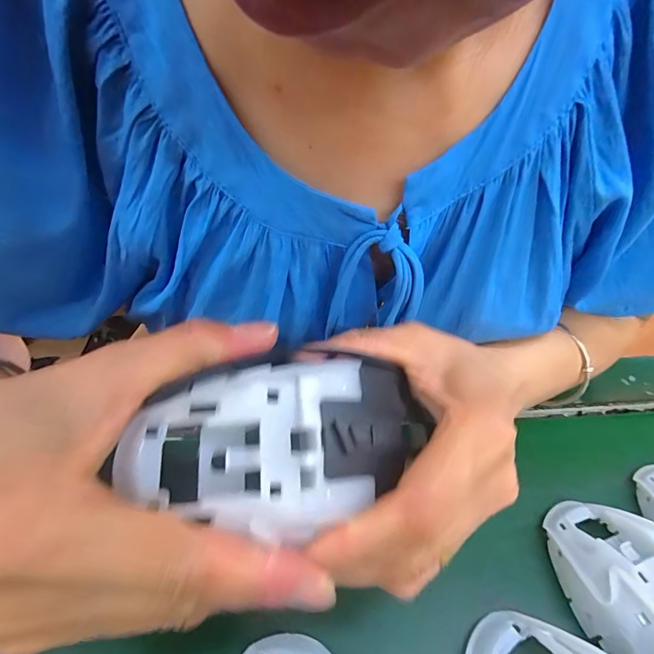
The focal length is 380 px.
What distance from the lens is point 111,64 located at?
133mm

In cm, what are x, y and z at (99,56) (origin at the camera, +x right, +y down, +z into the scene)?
(-7.8, -9.3, 13.2)

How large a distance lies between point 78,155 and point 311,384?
4.84 inches

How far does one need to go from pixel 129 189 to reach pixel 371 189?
9.6 centimetres

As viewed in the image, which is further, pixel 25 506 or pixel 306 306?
pixel 306 306

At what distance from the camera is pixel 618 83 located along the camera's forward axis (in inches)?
5.87

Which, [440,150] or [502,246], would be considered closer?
[440,150]

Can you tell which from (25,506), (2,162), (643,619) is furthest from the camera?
(643,619)

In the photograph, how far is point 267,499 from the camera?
0.11 m

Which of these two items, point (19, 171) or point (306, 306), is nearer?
point (19, 171)

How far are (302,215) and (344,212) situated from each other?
0.02 metres

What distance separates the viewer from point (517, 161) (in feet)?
0.52

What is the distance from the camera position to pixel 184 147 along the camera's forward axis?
0.15 m

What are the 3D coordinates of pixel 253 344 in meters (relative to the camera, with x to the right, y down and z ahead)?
(-0.026, 0.006, 0.135)

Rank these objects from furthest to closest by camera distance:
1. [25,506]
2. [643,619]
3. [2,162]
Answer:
[643,619] → [2,162] → [25,506]

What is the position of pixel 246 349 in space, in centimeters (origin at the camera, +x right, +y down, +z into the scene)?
(-2.8, 0.8, 13.4)

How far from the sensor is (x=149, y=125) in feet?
0.47

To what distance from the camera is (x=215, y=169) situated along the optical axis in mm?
151

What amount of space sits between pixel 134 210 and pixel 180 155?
2.8 centimetres

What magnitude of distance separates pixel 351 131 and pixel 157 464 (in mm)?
134

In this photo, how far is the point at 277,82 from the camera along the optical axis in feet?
0.45

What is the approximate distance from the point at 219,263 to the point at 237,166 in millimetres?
42

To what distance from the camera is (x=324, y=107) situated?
0.458ft
